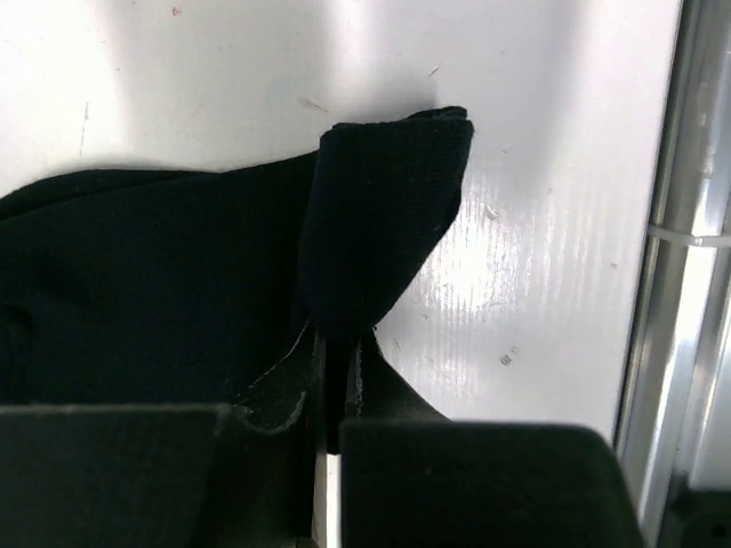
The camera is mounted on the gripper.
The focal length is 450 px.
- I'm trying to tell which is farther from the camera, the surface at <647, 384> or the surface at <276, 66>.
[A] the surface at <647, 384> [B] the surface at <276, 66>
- A
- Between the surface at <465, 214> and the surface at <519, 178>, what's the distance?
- 0.021 meters
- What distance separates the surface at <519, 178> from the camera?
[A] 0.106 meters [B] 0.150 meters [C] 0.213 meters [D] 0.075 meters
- B
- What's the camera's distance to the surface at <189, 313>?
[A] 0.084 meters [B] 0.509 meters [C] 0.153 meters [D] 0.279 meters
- C
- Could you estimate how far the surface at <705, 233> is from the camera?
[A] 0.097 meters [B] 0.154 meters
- B
